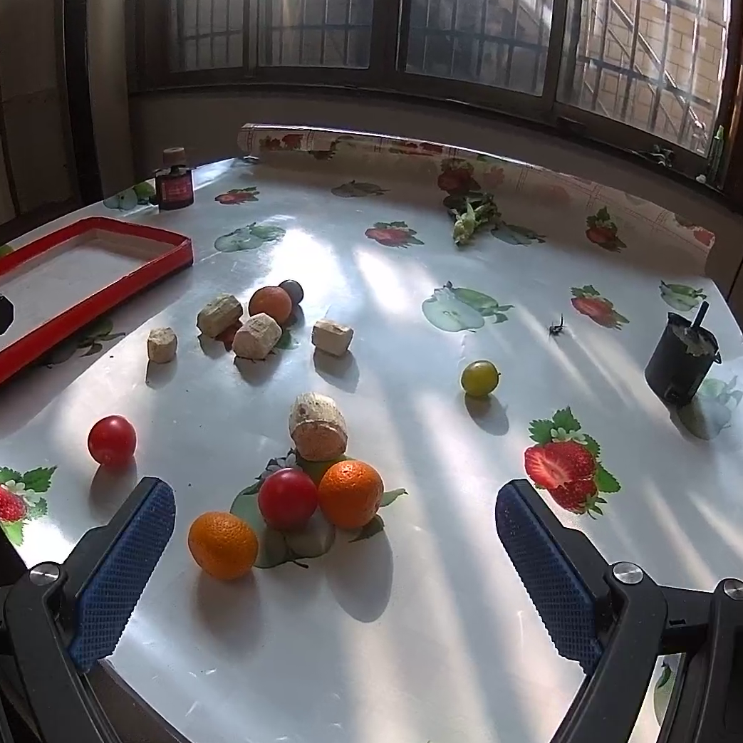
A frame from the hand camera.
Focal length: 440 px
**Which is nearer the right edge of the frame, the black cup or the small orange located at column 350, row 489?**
the black cup

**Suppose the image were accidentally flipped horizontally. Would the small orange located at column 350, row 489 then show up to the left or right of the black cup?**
right

